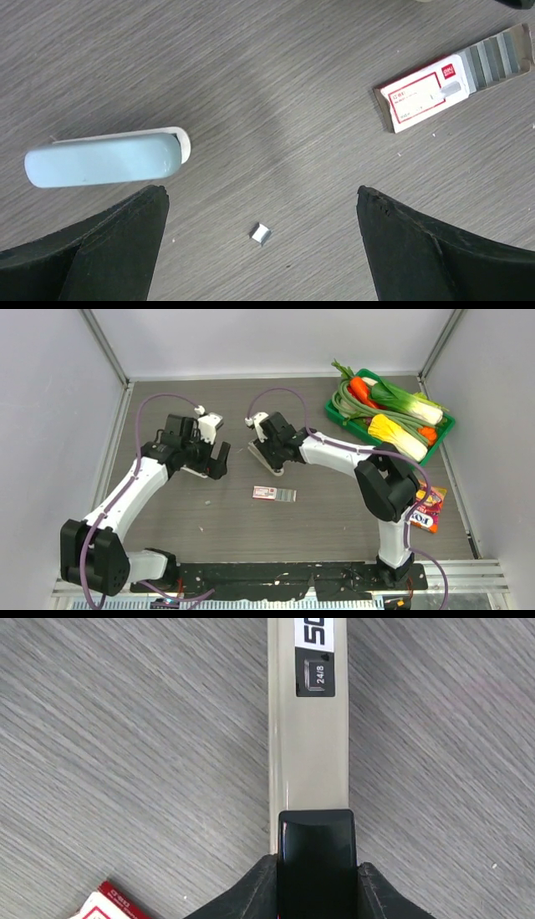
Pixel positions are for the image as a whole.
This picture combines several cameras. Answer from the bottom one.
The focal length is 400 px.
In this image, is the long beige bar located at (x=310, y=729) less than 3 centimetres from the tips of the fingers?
nope

